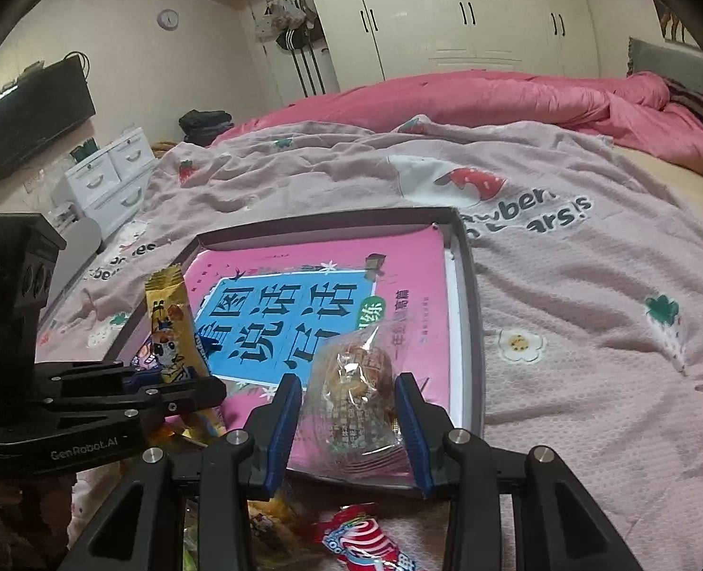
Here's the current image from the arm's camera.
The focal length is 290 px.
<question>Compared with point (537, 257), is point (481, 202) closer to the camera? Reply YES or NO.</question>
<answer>NO.</answer>
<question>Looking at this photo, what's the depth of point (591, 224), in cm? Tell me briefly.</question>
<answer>19.3 cm or so.</answer>
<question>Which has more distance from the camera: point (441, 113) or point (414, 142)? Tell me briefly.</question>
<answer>Point (441, 113) is the more distant one.</answer>
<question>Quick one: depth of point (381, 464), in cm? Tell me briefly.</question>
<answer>I'd say 10.6 cm.</answer>
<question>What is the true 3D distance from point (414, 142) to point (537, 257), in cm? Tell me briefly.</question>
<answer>It's about 29.3 cm.</answer>
